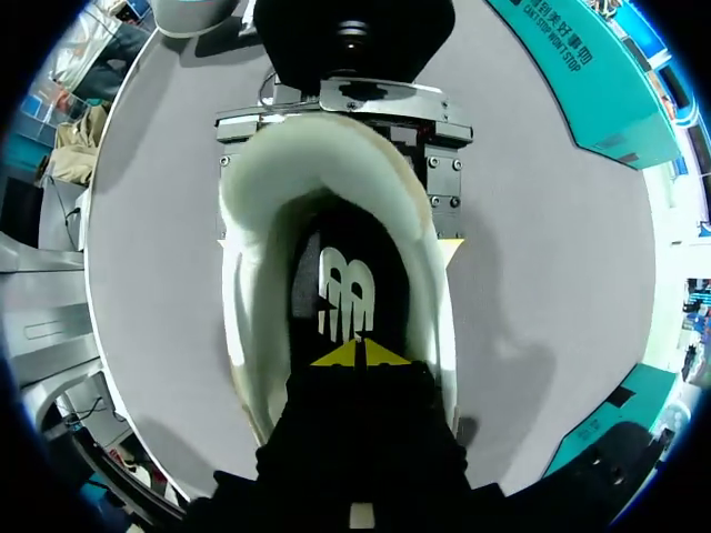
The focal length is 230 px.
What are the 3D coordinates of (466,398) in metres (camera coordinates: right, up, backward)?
(0.088, -0.118, -0.156)

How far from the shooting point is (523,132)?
0.161 m

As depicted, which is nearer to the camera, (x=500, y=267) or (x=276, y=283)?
(x=276, y=283)

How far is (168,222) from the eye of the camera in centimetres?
15.0

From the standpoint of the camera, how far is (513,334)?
158 mm

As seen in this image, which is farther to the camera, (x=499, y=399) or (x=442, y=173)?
(x=499, y=399)

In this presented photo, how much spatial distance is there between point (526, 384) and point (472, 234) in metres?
0.158

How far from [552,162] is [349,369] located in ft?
0.820

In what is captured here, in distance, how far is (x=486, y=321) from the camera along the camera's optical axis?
157 mm

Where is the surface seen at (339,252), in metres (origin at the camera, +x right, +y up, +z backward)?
(-0.010, 0.002, -0.112)

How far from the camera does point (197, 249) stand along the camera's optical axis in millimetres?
151

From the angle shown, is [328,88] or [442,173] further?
[442,173]

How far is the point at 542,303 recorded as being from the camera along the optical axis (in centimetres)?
15.9

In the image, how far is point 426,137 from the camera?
0.107 m

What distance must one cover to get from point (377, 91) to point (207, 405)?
0.265 metres

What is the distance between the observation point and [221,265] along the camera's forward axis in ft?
0.495

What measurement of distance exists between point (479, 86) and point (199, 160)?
262 mm
